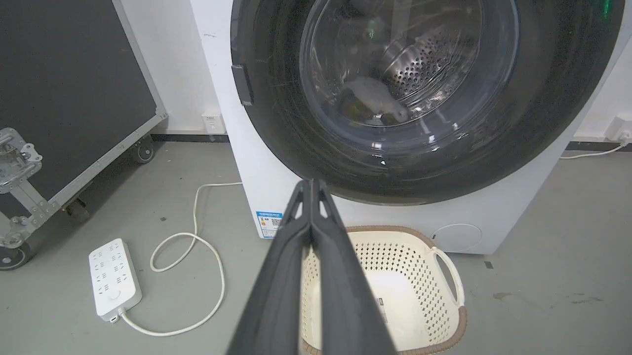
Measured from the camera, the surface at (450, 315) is 405 mm away.
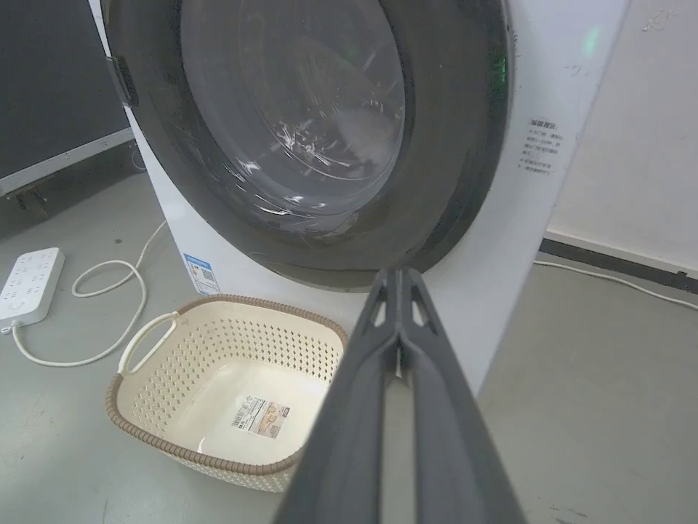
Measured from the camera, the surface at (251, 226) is 508 mm away.
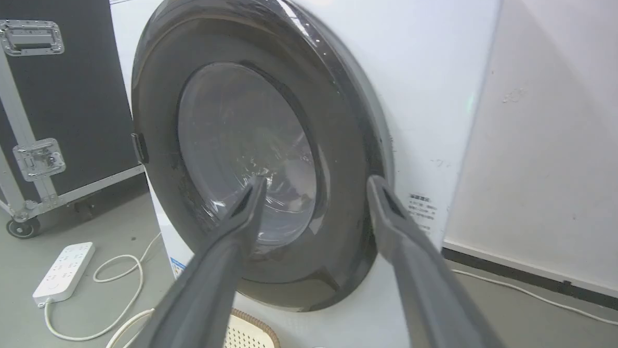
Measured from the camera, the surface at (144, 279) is 785 mm away.
